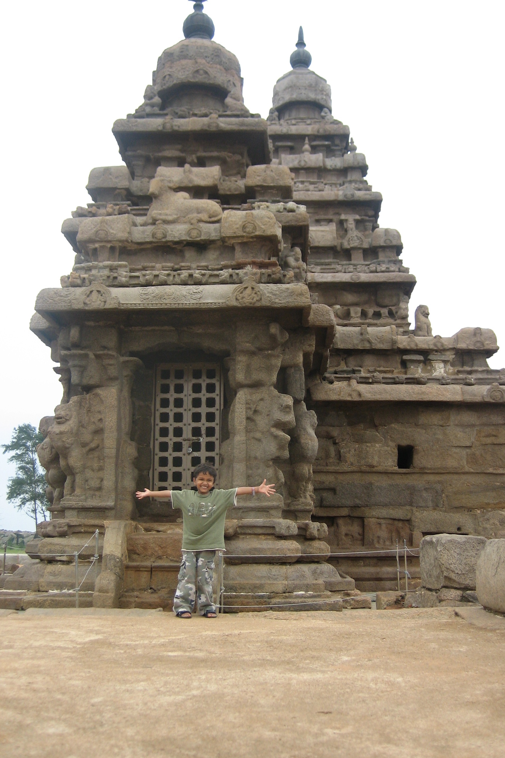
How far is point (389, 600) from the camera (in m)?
8.12
